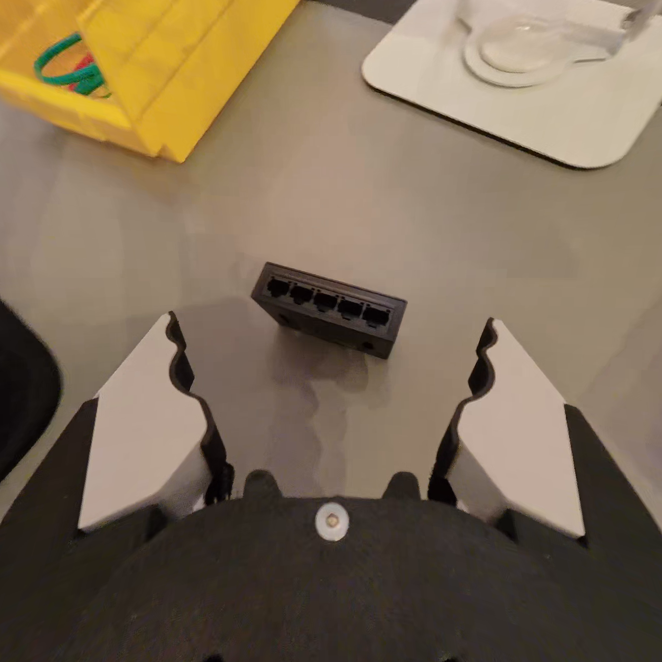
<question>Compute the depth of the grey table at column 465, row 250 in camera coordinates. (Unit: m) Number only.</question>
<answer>0.201</answer>
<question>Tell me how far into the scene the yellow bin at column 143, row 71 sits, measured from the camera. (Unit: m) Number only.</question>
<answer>0.193</answer>
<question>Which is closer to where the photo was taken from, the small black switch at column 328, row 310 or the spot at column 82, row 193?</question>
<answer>small black switch at column 328, row 310</answer>
